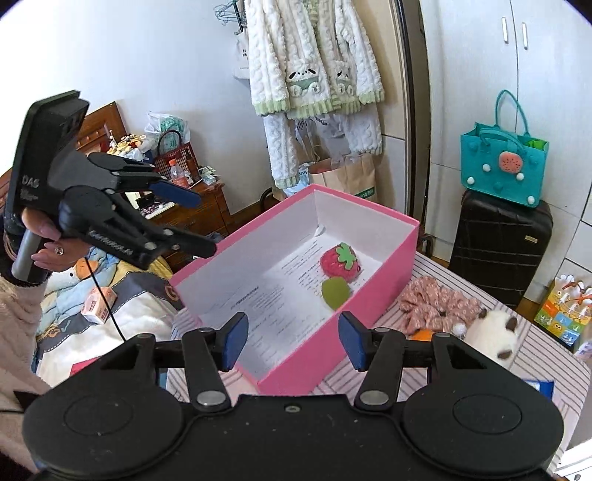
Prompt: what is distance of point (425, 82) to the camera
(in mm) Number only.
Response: 824

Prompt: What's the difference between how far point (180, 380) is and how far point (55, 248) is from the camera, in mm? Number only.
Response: 178

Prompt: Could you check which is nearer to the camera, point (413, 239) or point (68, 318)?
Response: point (413, 239)

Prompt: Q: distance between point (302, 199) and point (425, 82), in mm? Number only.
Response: 855

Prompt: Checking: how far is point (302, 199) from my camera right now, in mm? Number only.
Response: 458

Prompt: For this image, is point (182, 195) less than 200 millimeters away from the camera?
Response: no

